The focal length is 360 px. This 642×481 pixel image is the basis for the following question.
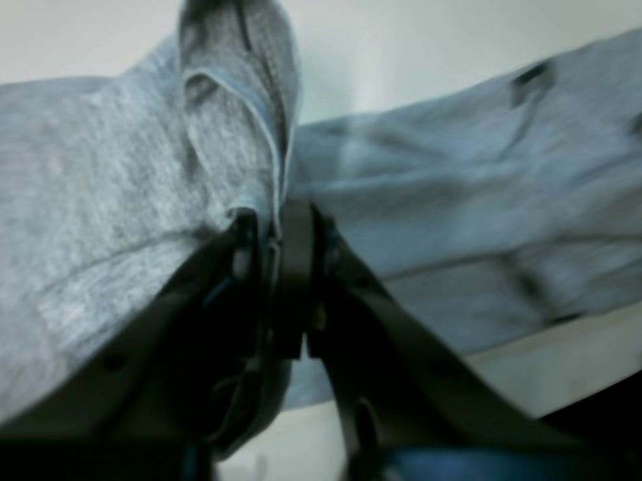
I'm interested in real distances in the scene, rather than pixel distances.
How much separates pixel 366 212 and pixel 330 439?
14.1cm

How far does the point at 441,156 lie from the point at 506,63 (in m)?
0.103

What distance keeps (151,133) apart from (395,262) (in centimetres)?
14.8

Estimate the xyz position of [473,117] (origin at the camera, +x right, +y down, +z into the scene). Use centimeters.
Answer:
(9.9, -8.1, 24.9)

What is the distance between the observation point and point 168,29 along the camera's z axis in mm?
195

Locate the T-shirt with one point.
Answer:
(120, 201)

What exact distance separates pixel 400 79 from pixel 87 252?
0.212 m

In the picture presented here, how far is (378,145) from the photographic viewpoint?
0.220m

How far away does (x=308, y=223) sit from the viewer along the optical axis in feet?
0.336

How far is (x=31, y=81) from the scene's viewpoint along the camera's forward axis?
172mm

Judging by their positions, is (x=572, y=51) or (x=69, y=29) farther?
(x=572, y=51)

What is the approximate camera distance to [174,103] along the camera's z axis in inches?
7.38

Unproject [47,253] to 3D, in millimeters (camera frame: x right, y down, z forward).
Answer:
(-130, 6, 160)

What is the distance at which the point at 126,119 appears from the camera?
17.7cm

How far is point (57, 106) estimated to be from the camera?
17.2 cm

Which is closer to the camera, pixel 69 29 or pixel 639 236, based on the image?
pixel 69 29

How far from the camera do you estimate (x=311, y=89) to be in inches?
8.75

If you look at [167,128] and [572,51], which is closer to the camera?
[167,128]
